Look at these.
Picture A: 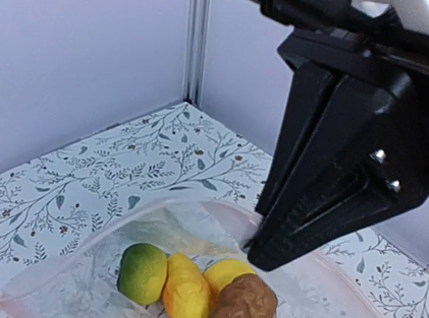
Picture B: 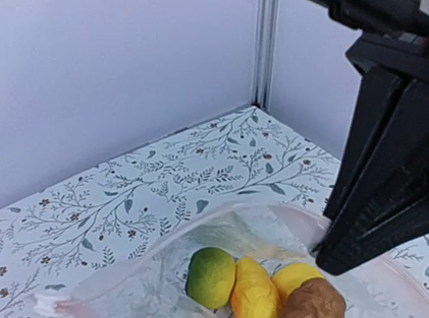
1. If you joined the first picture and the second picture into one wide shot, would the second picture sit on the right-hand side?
no
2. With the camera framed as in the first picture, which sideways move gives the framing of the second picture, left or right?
left
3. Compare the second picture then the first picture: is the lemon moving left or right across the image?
left
